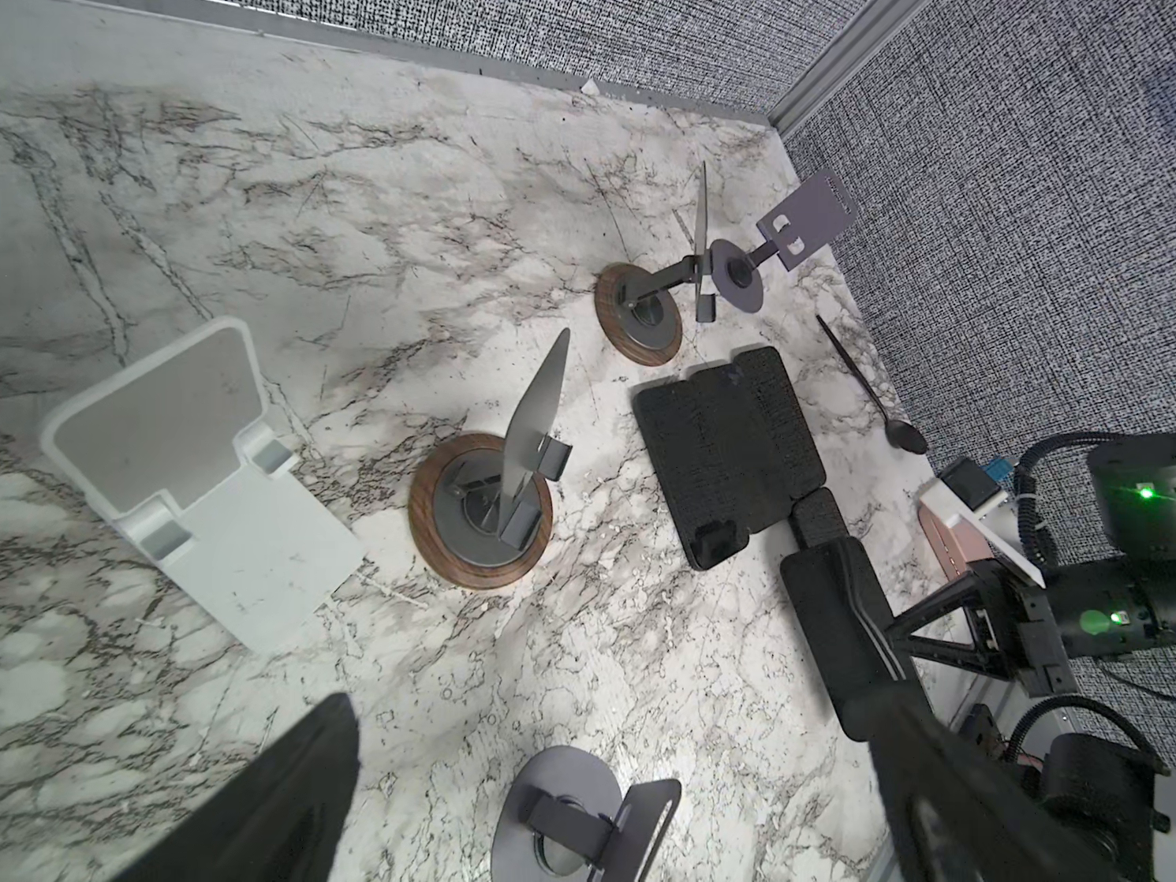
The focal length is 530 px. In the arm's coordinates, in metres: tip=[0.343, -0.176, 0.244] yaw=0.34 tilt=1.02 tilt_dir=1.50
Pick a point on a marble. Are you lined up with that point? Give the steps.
Marble: at (104, 177)
Spot straight below the gripper: (357, 700)
Gap right in the image ≈ -0.172 m
Gap up in the image ≈ 0.239 m
Image right, in the arm's axes = (cos(yaw), sin(yaw)) = (cos(0.34), sin(0.34)) = (0.943, 0.333)
Image up, in the arm's axes = (-sin(yaw), cos(yaw)) = (-0.333, 0.943)
Move = gap right × image right + gap up × image up = -0.172 × (0.943, 0.333) + 0.239 × (-0.333, 0.943) = (-0.242, 0.168) m
Goal = tip + move = (0.343, -0.176) + (-0.242, 0.168) = (0.101, -0.008) m
Length of the move = √((-0.242)² + 0.168²) = 0.295 m
Lined up (within 0.02 m)? 0.295 ≥ 0.02, so no
